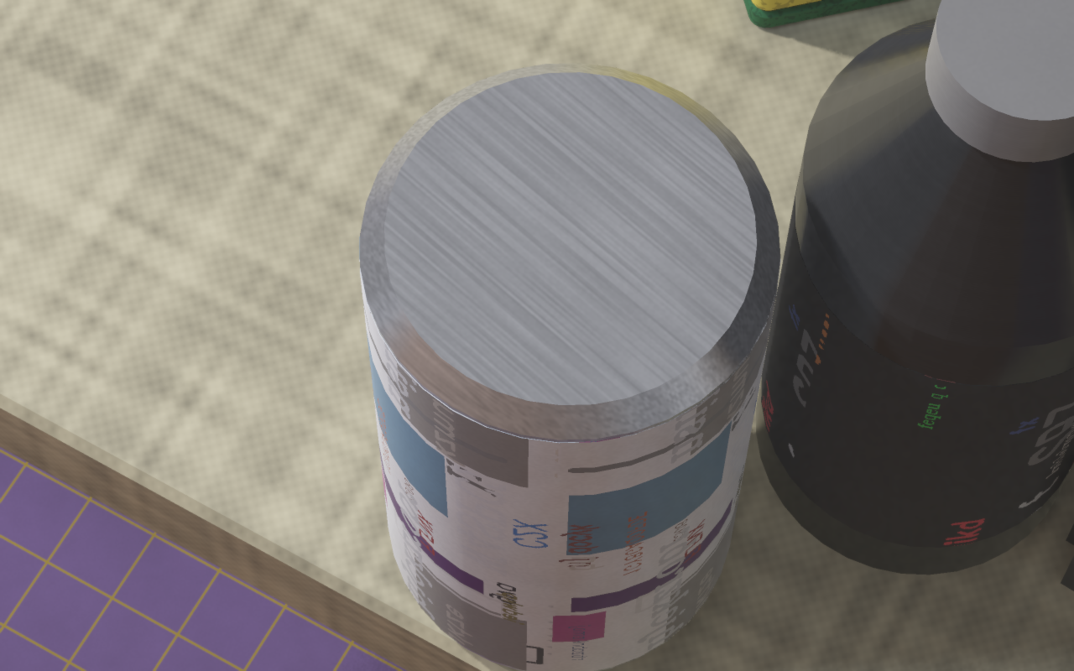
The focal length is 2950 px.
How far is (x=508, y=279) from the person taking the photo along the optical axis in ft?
1.491

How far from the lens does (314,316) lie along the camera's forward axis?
586 mm

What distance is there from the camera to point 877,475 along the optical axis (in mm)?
526

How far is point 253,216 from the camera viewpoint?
0.596 m

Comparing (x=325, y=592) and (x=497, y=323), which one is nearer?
(x=497, y=323)

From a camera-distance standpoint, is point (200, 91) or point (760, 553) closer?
point (760, 553)

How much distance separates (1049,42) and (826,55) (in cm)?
17.4

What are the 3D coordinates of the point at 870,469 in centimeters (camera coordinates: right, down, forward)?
(5.9, 2.4, 52.5)

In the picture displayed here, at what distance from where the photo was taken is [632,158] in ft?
1.521

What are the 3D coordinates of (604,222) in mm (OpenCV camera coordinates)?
(11, -18, 459)

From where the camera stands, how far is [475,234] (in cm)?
45.8

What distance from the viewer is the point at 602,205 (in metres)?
0.460

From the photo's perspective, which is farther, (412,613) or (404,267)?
(412,613)

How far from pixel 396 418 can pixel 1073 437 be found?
0.127 meters

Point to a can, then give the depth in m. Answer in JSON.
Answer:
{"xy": [565, 358], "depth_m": 0.449}

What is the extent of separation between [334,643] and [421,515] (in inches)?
29.09

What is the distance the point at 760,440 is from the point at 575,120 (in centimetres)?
12.4

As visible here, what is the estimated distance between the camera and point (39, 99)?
23.88 inches
